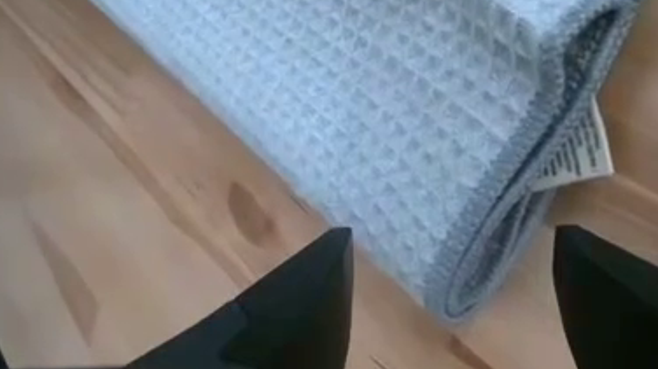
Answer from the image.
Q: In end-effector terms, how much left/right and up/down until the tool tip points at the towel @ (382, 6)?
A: Just 1.7cm left and 3.8cm up.
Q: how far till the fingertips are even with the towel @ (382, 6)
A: Approx. 7.3cm.
